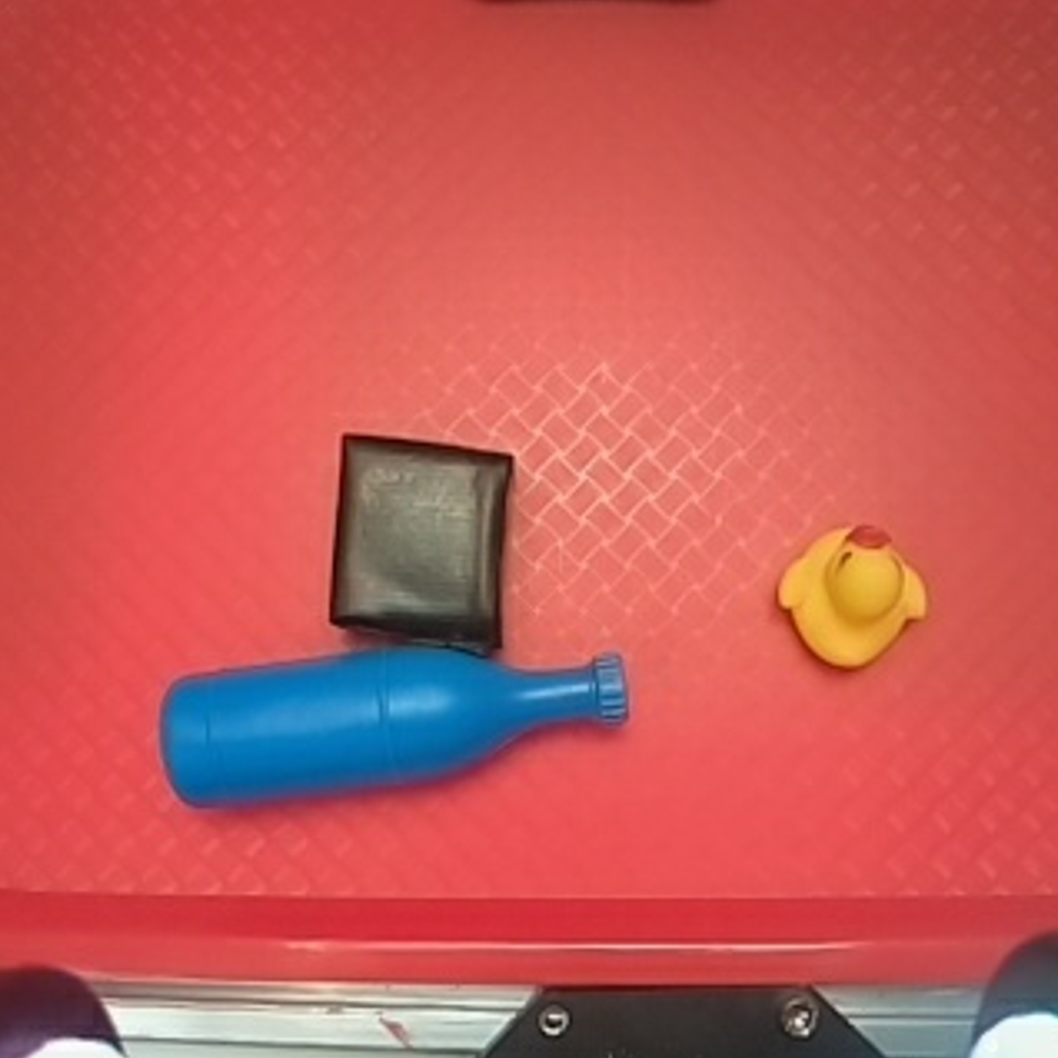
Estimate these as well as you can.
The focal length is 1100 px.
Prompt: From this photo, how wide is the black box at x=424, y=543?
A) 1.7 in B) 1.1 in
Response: A

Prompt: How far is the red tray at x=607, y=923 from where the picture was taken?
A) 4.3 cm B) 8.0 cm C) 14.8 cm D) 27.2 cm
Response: D

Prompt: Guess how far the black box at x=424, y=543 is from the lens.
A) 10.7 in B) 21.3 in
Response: A

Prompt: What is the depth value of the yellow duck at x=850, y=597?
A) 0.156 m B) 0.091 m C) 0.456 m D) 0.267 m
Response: D

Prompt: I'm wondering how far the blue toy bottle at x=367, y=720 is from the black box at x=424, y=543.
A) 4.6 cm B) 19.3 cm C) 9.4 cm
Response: A

